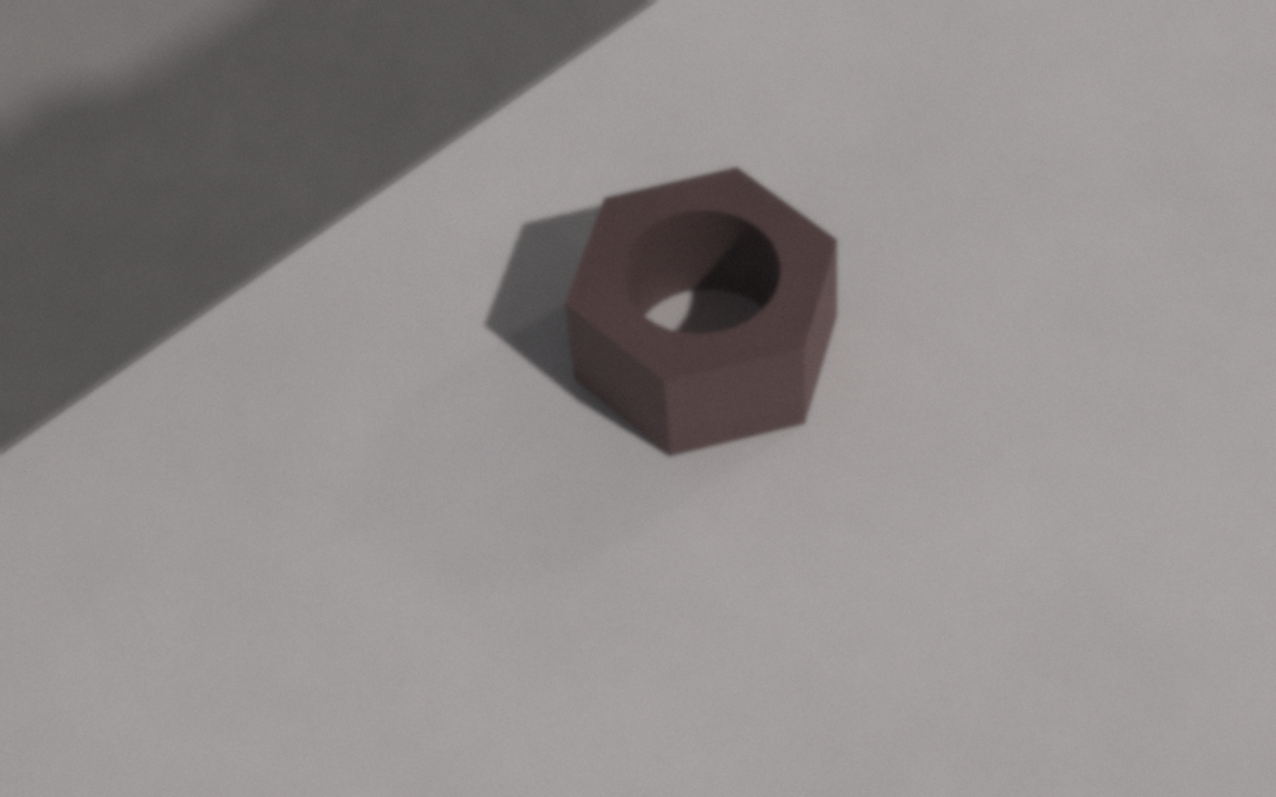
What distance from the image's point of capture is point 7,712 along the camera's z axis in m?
0.447

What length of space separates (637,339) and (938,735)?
0.077m

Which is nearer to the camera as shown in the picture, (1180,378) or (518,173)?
(1180,378)

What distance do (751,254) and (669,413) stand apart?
1.33 inches

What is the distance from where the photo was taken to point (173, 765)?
440 millimetres

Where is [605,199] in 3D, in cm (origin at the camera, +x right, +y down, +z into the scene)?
(-0.5, -3.2, 47.4)

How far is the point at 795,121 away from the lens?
50.9 cm

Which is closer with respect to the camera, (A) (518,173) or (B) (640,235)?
(B) (640,235)

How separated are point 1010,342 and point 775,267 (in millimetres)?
41

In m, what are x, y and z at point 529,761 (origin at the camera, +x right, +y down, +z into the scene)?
(-0.016, 0.054, 0.437)

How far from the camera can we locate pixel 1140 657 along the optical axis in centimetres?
44.2

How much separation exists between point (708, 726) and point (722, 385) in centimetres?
5.4

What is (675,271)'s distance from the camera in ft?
1.583

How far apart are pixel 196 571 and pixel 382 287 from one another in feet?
0.201

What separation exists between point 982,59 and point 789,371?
0.286ft

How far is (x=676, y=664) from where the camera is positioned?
0.446 metres

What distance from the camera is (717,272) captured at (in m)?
0.484

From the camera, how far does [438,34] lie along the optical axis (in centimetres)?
161.2

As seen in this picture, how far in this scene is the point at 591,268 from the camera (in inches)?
18.33

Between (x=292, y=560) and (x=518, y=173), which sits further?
(x=518, y=173)

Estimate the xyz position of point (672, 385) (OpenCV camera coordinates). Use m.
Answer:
(0.005, -0.002, 0.453)
